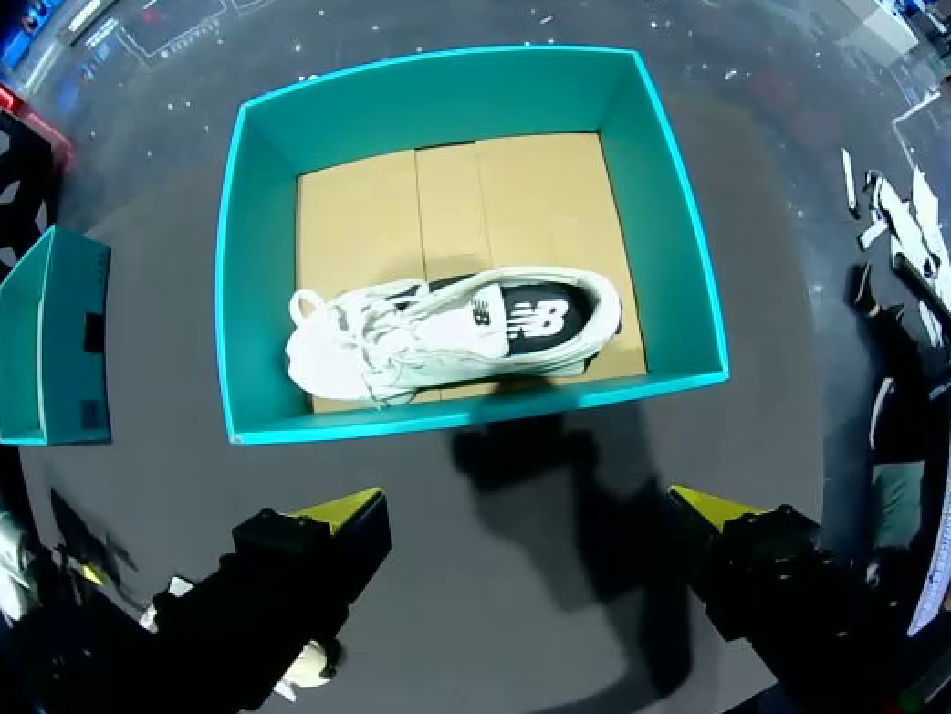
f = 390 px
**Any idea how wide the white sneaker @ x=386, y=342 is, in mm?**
Just about 73mm.

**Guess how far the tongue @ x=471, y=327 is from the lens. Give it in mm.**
Roughly 271mm from the viewpoint.

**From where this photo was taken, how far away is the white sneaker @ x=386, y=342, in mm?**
277mm, roughly.

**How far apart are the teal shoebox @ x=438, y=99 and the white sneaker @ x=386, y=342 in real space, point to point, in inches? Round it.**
Best guess: 9in.

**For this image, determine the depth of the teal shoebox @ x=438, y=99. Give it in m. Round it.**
About 0.30m.

